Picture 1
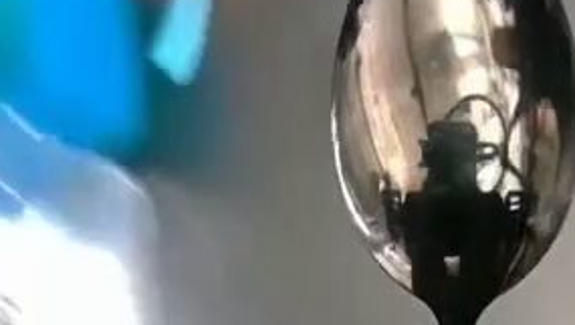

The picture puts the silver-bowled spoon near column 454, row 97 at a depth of 0.093 metres.
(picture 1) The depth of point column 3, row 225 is 0.467 metres.
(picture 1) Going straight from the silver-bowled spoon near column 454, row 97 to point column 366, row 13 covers 0.020 metres.
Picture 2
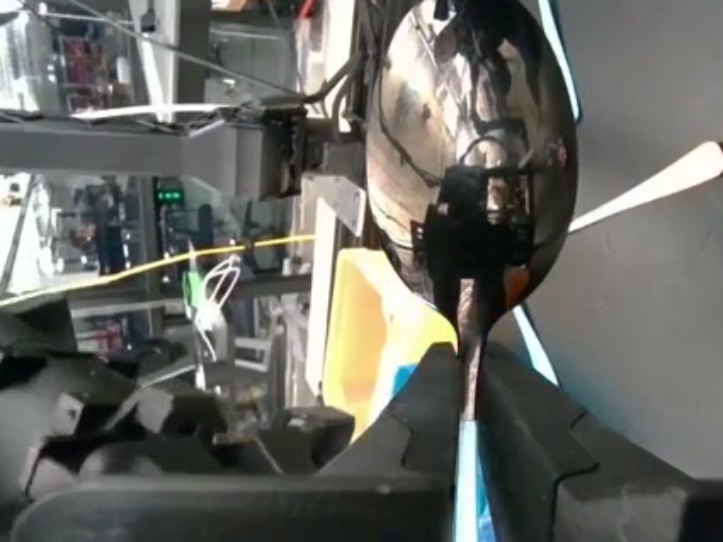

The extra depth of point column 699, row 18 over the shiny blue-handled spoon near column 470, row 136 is 0.142 metres.
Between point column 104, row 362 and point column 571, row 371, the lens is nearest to point column 104, row 362.
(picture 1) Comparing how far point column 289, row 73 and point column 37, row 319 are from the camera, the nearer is point column 289, row 73.
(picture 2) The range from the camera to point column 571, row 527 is 0.054 metres.
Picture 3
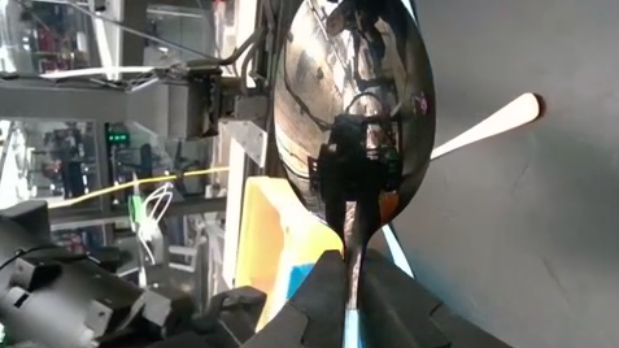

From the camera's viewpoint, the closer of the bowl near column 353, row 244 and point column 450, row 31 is the bowl near column 353, row 244.
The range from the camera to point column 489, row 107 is 0.279 metres.
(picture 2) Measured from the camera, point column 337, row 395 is 0.565 metres away.
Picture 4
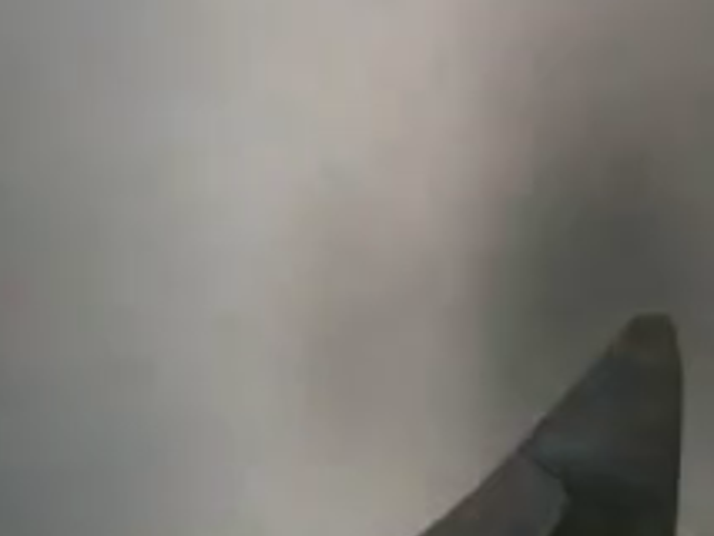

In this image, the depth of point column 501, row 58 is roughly 0.189 metres.
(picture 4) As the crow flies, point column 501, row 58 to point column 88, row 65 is 0.072 metres.
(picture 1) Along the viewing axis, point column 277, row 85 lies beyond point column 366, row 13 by 0.222 metres.
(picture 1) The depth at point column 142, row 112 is 0.393 metres.
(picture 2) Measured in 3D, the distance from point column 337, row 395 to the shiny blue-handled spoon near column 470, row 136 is 0.496 metres.
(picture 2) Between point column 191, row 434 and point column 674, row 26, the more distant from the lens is point column 674, row 26.
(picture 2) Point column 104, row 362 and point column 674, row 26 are 0.278 metres apart.
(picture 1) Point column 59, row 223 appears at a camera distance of 0.423 metres.
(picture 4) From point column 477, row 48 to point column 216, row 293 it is 0.063 metres.
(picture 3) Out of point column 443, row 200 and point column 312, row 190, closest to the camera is point column 312, row 190.
